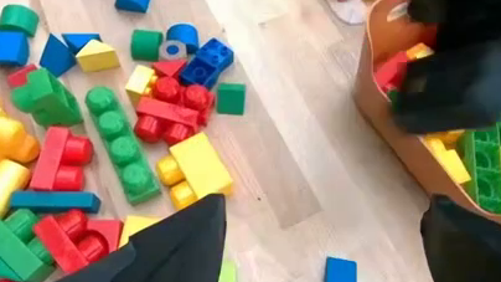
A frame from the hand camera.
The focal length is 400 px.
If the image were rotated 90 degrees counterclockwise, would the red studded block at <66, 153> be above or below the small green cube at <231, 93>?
Below.
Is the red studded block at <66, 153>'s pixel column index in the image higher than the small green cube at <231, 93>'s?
No.
